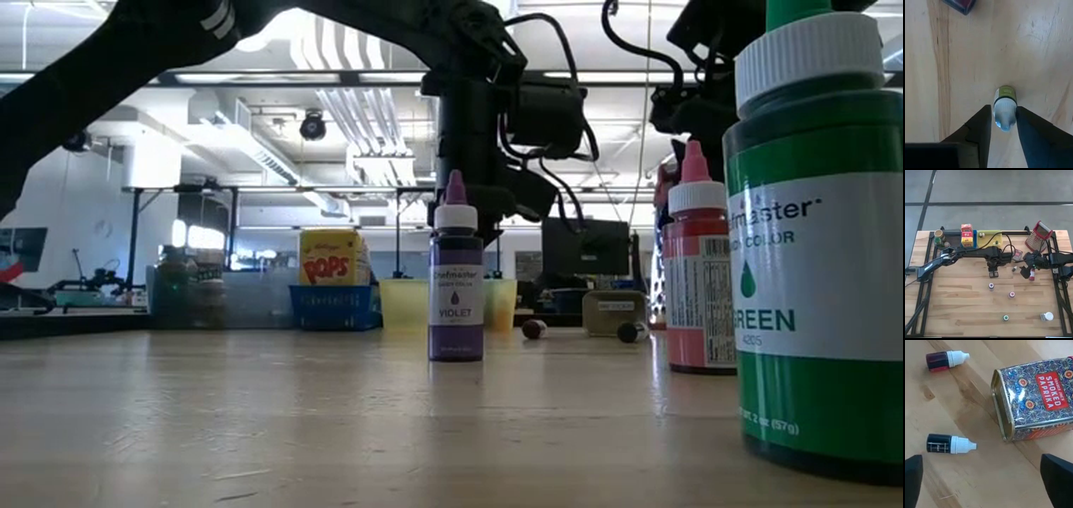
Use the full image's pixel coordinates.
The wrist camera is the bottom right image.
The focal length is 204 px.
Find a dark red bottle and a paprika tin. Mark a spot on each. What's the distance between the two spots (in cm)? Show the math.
Dark red bottle: pixel (945, 360), depth: about 22.5 cm
Paprika tin: pixel (1043, 398), depth: about 18.2 cm
Gap across the image: about 10.4 cm
Depth gap = 22.5 - 18.2 = 4.3 cm
Distance = sqrt(gap across the image^2 + depth gap^2) = sqrt(10.4^2 + 4.3^2) = 11.3 cm
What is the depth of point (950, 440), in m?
0.20
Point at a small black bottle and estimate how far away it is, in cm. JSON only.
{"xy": [948, 444], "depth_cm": 19.7}
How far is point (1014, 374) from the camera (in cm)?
18.8
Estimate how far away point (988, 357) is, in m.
0.24
